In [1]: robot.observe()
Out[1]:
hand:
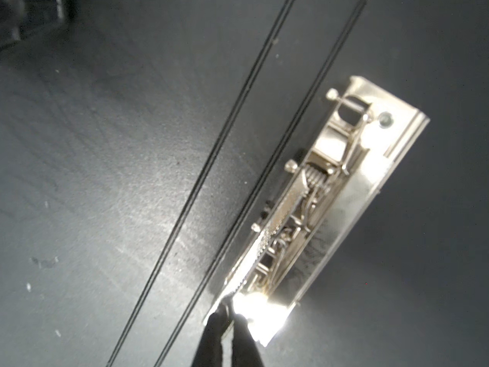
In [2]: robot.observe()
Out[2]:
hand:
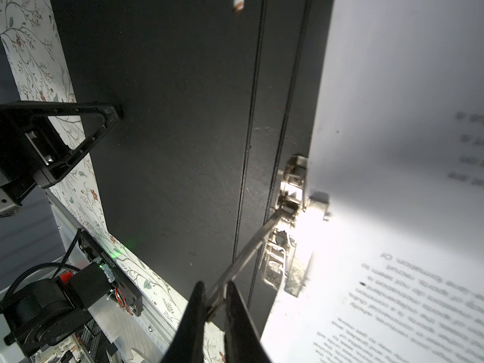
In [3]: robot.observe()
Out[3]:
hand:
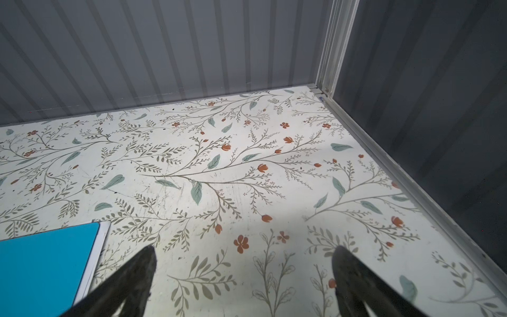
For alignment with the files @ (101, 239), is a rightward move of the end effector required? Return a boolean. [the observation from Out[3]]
False
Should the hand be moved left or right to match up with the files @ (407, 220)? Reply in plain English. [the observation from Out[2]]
The files @ (407, 220) are positioned to the gripper's right.
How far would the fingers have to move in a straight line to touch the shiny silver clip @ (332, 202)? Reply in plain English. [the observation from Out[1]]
The distance from the fingertips to the shiny silver clip @ (332, 202) is 0.057 m.
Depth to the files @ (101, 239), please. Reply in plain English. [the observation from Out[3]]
The depth of the files @ (101, 239) is 0.204 m.
